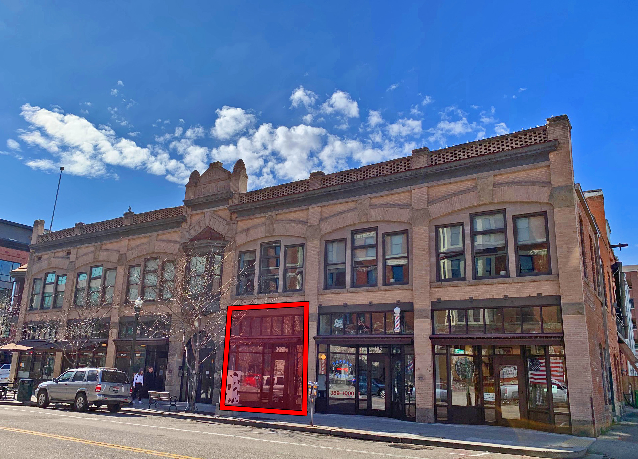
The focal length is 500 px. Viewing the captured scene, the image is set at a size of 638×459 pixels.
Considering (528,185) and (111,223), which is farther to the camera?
(111,223)

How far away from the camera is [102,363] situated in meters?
29.7

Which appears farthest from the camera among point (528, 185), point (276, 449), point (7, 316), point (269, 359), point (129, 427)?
point (7, 316)

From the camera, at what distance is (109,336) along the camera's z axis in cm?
2933

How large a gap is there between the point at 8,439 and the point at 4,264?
5267 centimetres

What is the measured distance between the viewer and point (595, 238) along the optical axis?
77.1ft

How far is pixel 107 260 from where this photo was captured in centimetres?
3119

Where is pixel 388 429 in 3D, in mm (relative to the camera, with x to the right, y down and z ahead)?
(2222, 6409, 16156)

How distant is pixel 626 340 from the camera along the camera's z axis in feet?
101

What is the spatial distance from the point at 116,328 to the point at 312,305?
13745 millimetres

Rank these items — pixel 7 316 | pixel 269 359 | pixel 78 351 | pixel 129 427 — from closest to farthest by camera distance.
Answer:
pixel 129 427, pixel 269 359, pixel 78 351, pixel 7 316

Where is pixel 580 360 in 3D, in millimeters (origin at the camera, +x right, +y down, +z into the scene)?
(8330, 4178, 16062)

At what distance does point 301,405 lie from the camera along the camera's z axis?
865 inches

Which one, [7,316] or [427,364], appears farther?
[7,316]

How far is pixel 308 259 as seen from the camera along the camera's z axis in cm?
2297

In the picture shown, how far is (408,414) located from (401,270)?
18.2 ft

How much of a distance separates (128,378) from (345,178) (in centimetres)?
1467

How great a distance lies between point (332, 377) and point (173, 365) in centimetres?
949

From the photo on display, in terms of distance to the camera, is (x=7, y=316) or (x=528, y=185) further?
(x=7, y=316)

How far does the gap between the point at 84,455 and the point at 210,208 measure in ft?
60.5

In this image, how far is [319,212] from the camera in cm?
2348

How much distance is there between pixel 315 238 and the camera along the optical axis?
23.1 meters

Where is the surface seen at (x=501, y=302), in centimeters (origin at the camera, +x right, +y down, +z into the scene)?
(651, 259, 1794)
